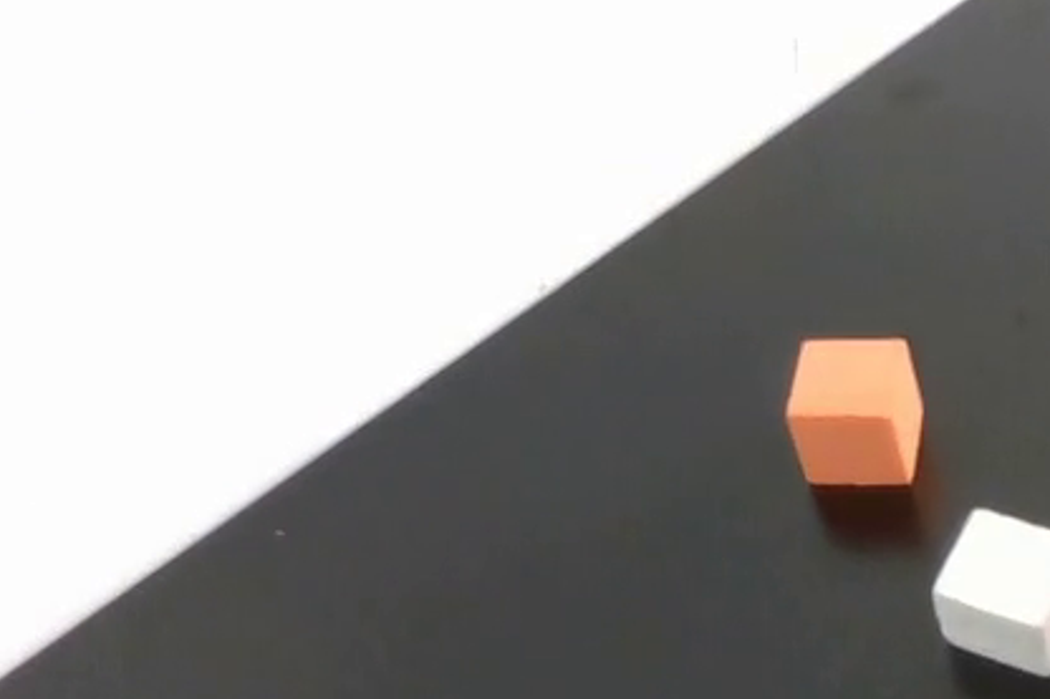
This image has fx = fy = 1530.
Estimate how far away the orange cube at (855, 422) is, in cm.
53.1
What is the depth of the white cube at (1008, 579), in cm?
45.1
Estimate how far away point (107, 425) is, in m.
0.588
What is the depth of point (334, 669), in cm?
54.7
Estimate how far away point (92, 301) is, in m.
0.566
